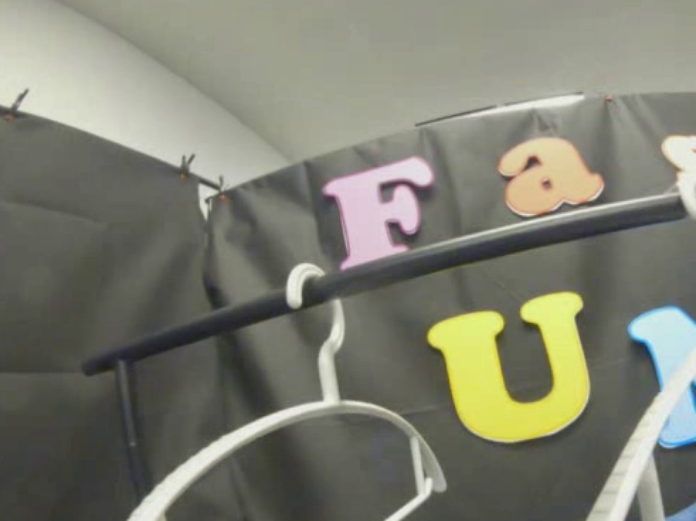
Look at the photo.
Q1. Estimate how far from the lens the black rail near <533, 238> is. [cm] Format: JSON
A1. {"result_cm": 23.3}

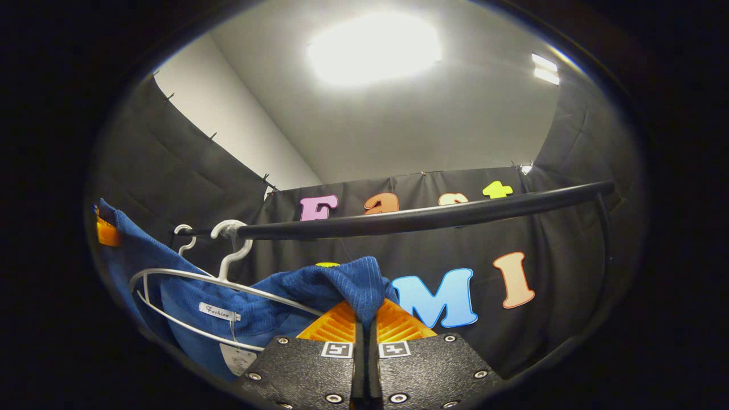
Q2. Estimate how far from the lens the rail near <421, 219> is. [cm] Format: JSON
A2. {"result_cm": 12.4}

